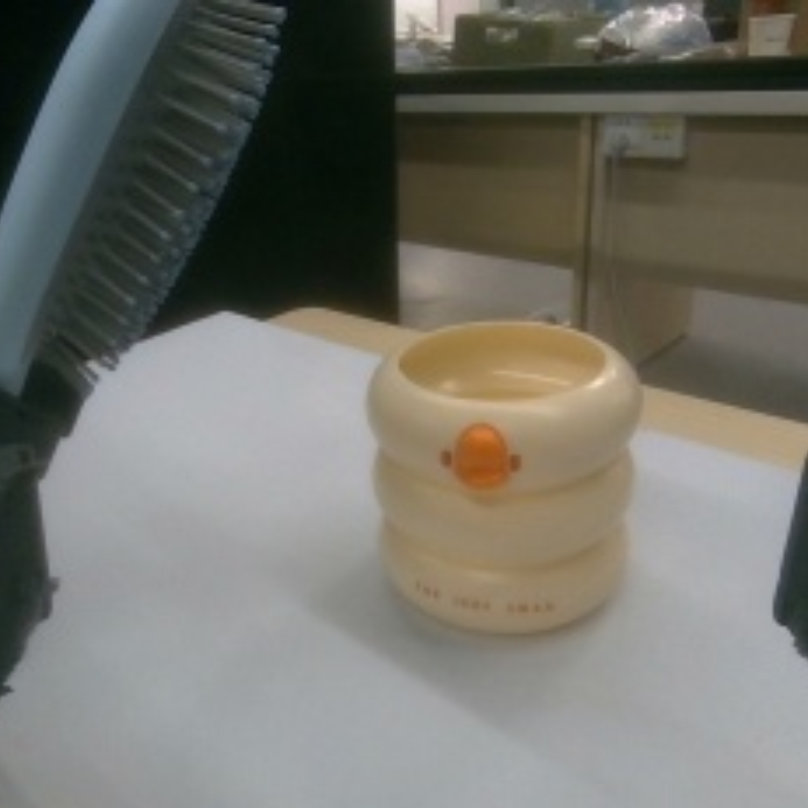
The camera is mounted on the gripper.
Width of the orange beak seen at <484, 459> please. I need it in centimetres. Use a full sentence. The real-world width of the orange beak seen at <484, 459> is close to 2.2 centimetres.
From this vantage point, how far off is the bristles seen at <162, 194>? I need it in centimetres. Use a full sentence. Seen from the camera, the bristles seen at <162, 194> lies at a depth of 17.9 centimetres.
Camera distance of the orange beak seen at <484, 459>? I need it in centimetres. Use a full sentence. Seen from the camera, the orange beak seen at <484, 459> lies at a depth of 25.5 centimetres.
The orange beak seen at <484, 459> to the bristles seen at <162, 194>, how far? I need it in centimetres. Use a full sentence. A string stretched from the orange beak seen at <484, 459> to the bristles seen at <162, 194> would measure 13.5 centimetres.
